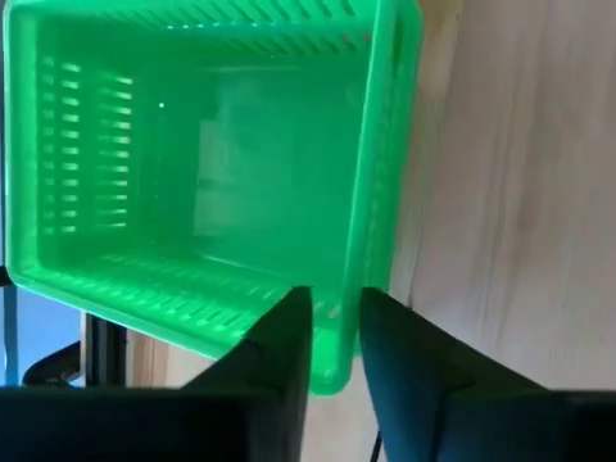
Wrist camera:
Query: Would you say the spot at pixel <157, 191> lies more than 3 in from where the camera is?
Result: Yep
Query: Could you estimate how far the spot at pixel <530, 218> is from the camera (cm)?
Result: Around 21 cm
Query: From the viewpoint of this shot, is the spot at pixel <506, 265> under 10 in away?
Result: Yep
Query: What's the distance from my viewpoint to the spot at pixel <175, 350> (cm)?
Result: Around 30 cm
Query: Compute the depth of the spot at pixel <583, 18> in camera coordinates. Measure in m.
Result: Around 0.19 m
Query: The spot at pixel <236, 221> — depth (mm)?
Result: Around 210 mm
